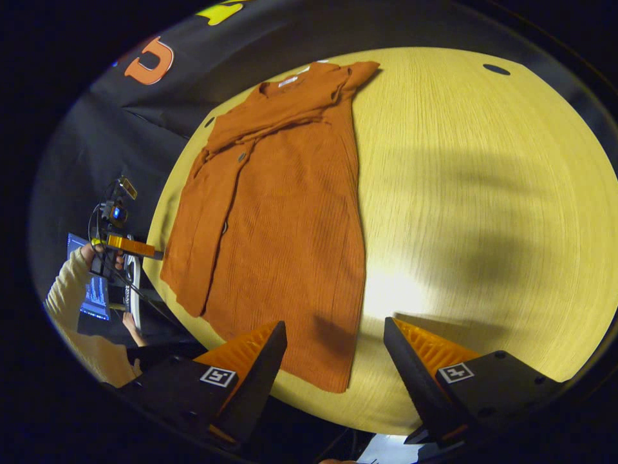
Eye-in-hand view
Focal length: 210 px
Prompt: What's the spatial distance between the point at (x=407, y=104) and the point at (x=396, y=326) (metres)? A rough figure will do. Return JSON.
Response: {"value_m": 0.28}

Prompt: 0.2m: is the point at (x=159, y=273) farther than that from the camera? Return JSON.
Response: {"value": true}

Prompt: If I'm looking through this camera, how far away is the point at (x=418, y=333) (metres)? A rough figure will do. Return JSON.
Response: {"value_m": 0.10}

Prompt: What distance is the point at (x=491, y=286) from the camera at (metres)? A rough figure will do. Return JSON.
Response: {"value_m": 0.11}

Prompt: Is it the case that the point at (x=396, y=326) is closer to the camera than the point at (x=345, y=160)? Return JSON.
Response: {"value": true}

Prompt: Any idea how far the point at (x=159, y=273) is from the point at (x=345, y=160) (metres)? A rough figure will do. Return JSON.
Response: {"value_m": 0.57}

